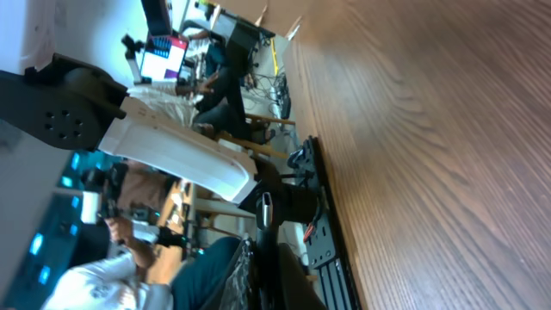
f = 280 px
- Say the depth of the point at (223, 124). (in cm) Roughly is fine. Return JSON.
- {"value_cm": 200}
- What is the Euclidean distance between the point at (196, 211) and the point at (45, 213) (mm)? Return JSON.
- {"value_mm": 3256}
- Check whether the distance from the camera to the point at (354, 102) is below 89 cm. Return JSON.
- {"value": true}
